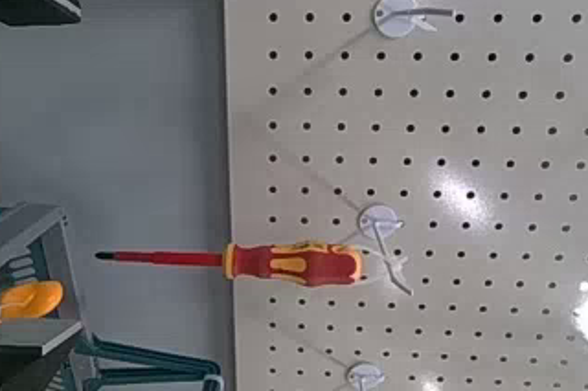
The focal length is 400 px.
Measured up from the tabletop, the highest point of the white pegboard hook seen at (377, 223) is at 7cm.
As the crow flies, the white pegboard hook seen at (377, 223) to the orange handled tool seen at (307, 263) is 10cm.
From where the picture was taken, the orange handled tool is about 28cm away.
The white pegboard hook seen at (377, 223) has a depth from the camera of 35cm.
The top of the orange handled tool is 12cm above the tabletop.
